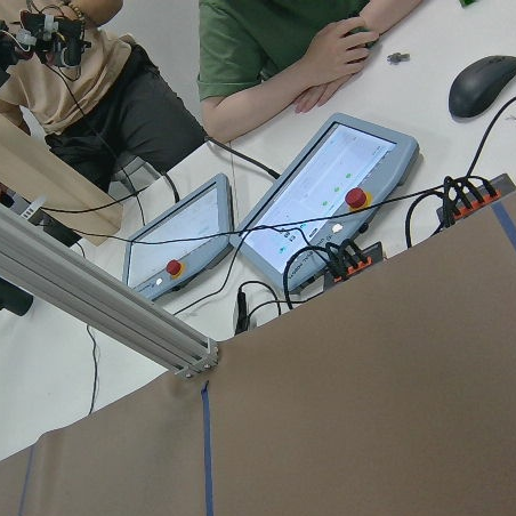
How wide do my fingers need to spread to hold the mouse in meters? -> ~0.061 meters
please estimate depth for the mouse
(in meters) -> ~0.741 meters
